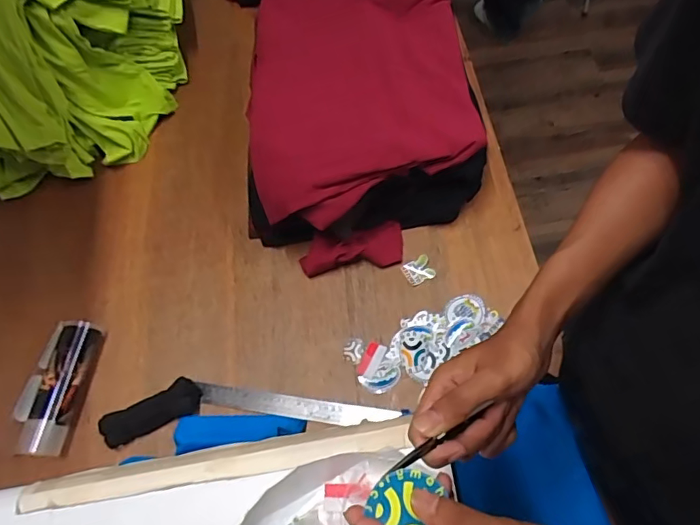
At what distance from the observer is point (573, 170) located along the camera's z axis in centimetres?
169.9

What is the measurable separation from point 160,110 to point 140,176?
0.146m

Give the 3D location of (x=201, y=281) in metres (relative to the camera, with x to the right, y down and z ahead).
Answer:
(-0.227, 0.031, 0.822)

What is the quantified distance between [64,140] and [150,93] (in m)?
0.177

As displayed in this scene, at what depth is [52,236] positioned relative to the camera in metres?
0.898

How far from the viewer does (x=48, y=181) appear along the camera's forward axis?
3.107 ft

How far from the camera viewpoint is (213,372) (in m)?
0.748

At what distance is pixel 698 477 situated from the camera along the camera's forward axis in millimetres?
327

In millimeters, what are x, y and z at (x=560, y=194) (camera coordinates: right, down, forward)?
(745, -241, 1671)

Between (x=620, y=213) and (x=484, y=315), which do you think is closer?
(x=620, y=213)

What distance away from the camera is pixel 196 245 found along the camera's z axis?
2.802 ft

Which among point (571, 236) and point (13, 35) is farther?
point (13, 35)

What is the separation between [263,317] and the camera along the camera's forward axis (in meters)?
0.778

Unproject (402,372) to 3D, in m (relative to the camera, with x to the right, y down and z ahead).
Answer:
(0.078, 0.158, 0.710)

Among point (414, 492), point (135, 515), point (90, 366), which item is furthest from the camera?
point (90, 366)

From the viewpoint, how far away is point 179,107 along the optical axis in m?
0.962

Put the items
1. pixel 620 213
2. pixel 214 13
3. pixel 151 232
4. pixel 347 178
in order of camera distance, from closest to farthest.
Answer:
pixel 620 213 → pixel 347 178 → pixel 151 232 → pixel 214 13

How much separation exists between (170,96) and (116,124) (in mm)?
113

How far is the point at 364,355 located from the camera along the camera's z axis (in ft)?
2.392

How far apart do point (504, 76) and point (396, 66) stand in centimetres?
122.7

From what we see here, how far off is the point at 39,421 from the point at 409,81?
734 millimetres

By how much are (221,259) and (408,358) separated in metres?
0.344

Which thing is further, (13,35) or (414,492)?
(13,35)
